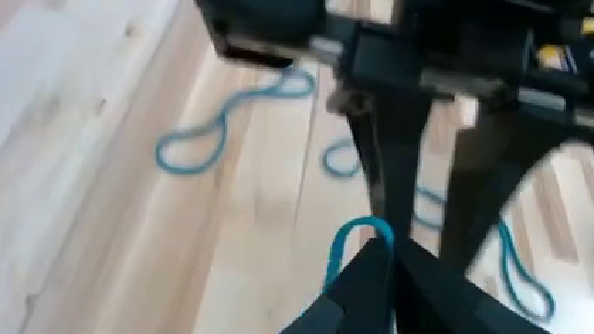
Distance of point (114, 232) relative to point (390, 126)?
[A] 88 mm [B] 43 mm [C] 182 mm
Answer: C
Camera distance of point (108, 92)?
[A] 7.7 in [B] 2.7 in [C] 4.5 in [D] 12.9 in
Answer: D
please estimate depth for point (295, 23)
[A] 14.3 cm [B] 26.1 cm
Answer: A
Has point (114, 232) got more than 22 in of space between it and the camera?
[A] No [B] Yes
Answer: A
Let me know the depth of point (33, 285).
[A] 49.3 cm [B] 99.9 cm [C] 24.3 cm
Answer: C
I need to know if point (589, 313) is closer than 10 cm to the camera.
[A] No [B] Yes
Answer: A
